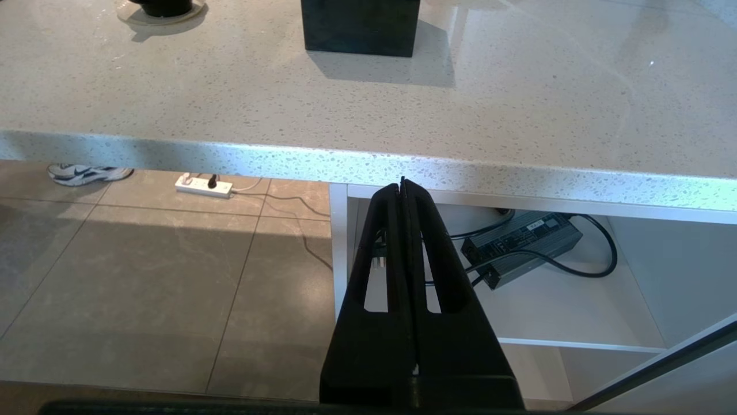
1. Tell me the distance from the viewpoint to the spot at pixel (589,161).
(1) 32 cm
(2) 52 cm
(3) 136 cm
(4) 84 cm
1
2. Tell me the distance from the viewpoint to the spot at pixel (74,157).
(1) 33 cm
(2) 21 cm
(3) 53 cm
1
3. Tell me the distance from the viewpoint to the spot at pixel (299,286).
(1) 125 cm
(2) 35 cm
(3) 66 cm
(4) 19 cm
1
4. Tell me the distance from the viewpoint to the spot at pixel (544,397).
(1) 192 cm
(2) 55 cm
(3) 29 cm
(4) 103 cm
4
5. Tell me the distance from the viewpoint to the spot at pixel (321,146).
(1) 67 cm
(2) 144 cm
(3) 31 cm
3
